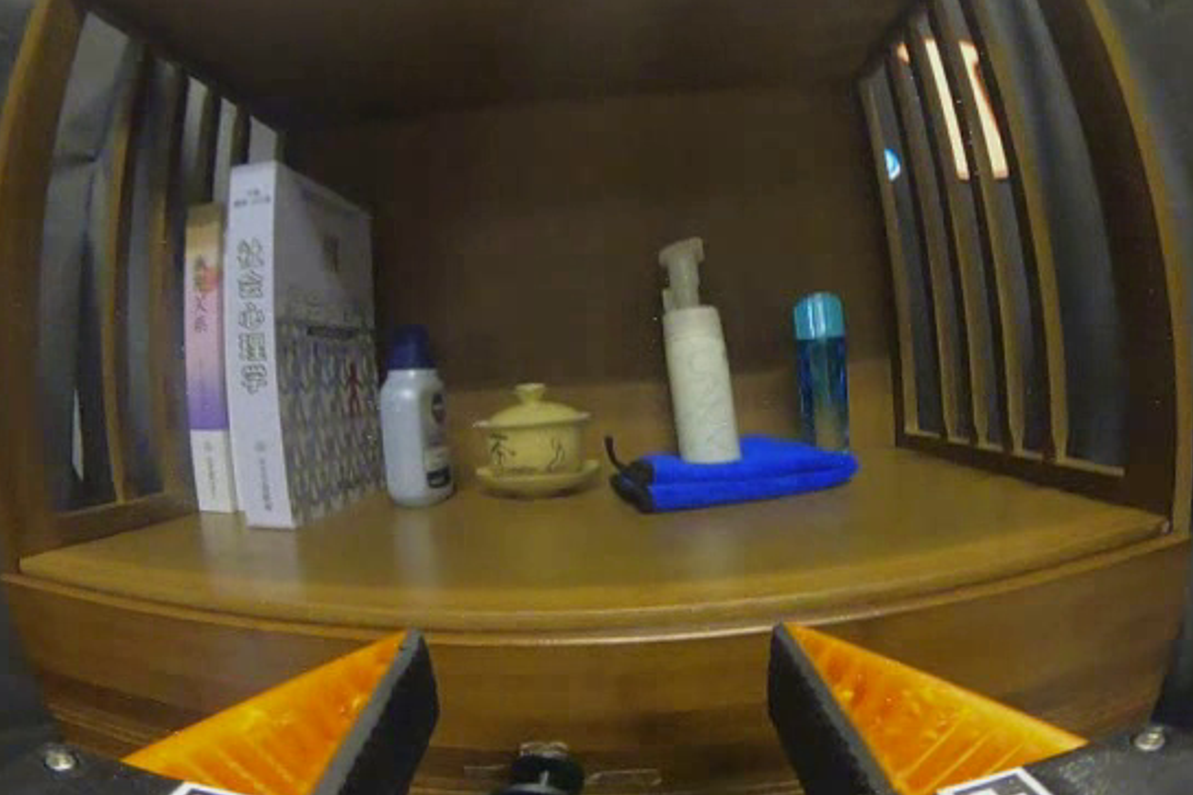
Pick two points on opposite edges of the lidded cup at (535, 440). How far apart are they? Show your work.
Physical span ~ 8.2 cm
Edges: (476, 444), (594, 437)
Span in pixels = sqrt((594 - 476)**2 + (444 - 437)**2) = 118 px
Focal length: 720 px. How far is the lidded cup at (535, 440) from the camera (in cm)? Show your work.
Depth = focal length * physical span / span in pixels = 720 * 8.2 / 118 = 50.0 cm
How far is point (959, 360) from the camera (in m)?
0.460
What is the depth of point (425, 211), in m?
0.627
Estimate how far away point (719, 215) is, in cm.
61.5
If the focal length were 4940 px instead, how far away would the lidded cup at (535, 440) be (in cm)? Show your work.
Depth = focal length * physical span / span in pixels = 4940 * 8.2 / 118 = 343.3 cm
